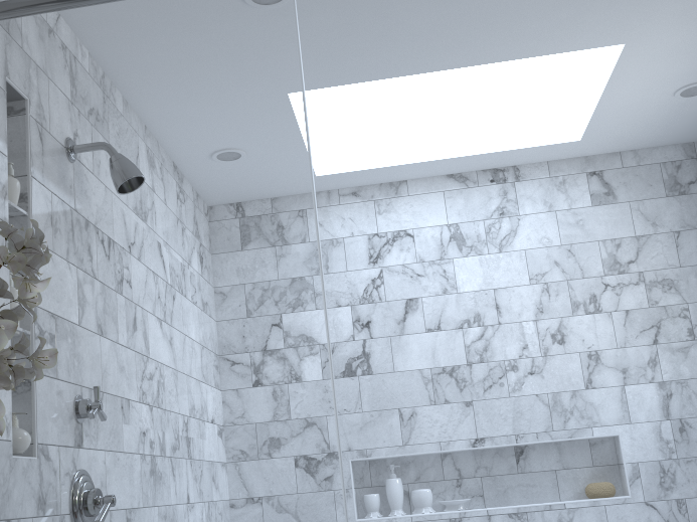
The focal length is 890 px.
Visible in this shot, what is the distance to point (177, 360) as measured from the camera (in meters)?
5.82

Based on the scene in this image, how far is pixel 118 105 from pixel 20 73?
0.75 meters

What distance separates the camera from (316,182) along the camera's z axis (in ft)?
22.7

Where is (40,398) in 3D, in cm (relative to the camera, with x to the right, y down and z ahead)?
(-169, 76, 478)

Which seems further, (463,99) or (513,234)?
(463,99)

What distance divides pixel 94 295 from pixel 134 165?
892 millimetres

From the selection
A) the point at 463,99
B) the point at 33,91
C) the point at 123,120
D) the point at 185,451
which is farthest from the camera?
the point at 463,99

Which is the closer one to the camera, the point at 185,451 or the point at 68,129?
the point at 185,451

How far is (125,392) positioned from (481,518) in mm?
2272

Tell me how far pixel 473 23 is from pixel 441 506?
3182mm

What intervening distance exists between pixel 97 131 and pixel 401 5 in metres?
2.25

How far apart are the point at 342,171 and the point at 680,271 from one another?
2.48 metres

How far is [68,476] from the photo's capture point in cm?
461

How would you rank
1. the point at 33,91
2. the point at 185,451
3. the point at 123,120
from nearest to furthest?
the point at 185,451
the point at 33,91
the point at 123,120

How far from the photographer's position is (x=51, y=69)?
237 inches

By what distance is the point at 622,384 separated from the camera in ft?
19.0

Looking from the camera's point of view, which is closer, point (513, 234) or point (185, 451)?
point (185, 451)

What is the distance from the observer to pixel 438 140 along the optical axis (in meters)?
6.82

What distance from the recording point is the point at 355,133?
6977mm

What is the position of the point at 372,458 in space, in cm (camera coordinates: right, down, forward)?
(15, 128, 578)

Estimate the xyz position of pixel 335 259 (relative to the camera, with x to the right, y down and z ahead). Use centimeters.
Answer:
(-10, -1, 666)

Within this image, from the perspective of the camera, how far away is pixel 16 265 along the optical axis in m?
1.21

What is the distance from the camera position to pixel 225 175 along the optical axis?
6.85 meters
